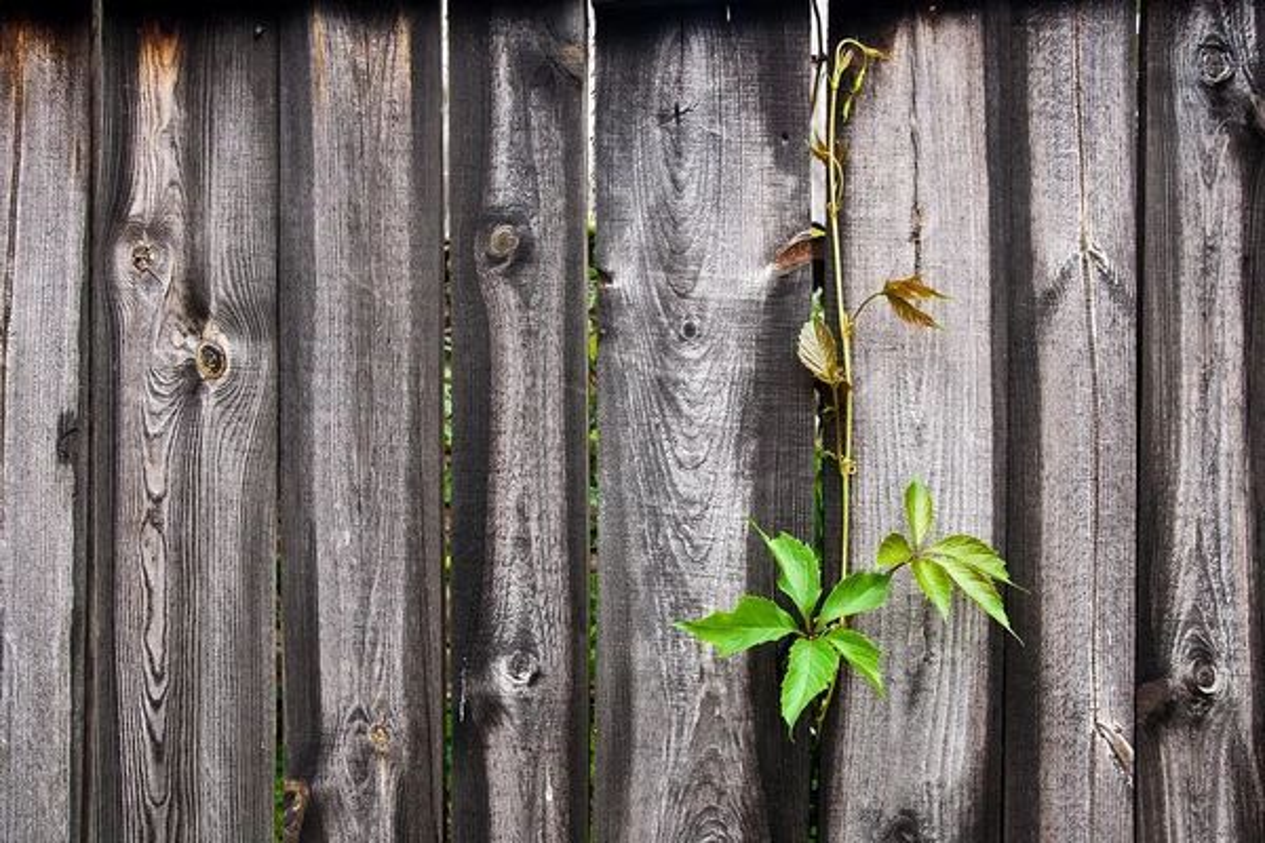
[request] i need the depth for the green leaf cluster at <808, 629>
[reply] 76.5 cm
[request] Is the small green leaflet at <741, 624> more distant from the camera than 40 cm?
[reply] yes
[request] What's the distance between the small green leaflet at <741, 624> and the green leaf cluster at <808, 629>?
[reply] 4.6 cm
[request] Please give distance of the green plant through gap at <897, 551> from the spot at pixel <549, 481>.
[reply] 23.4 cm
